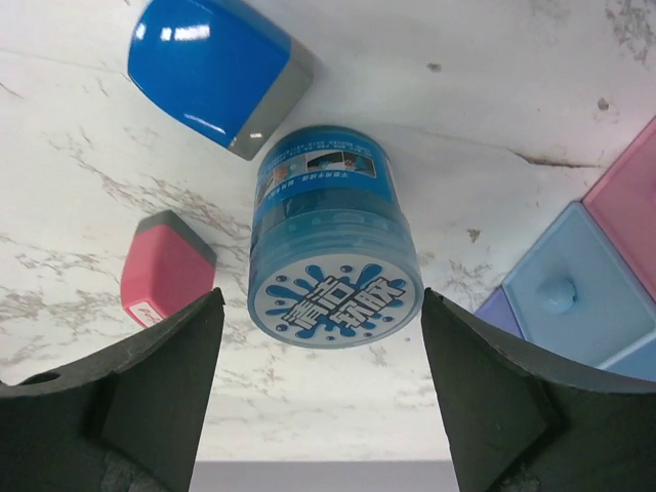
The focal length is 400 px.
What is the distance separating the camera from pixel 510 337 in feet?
0.326

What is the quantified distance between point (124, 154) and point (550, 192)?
0.678 ft

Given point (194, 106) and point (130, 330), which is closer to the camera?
point (194, 106)

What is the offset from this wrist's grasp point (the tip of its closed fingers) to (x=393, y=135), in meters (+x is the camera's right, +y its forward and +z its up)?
(0.031, 0.026, 0.069)

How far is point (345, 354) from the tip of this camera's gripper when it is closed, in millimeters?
187

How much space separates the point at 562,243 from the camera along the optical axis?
217mm

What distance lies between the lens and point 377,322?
14.9cm

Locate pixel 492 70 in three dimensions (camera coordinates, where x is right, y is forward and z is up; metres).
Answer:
(0.065, 0.156, 0.069)

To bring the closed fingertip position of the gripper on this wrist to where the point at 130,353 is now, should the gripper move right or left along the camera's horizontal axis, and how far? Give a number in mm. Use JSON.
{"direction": "left", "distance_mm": 42}

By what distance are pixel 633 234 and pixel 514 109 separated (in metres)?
0.080

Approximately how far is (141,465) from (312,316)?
72mm

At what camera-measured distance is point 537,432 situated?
0.068 meters

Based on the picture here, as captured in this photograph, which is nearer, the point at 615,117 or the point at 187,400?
the point at 187,400

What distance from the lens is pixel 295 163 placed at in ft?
0.499

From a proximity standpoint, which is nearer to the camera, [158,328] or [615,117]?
[158,328]

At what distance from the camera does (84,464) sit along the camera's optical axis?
0.065m

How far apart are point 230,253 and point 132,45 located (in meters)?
0.122

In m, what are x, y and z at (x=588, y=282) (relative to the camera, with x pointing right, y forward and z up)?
(0.130, 0.197, -0.018)

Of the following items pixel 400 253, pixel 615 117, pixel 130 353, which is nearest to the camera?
pixel 130 353

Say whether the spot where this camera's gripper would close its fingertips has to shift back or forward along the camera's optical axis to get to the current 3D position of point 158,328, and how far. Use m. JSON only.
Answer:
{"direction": "back", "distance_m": 0.042}

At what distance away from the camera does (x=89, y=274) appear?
23.1cm

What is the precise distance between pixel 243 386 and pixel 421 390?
0.170 metres

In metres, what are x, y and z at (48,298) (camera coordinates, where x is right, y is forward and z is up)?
(-0.172, 0.246, -0.032)

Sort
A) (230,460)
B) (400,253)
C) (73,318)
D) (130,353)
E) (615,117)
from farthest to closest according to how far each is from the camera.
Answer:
(230,460)
(73,318)
(615,117)
(400,253)
(130,353)

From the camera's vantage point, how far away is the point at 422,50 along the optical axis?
14.9 cm

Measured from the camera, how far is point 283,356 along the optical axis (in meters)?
0.318

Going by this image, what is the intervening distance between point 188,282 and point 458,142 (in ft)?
0.465
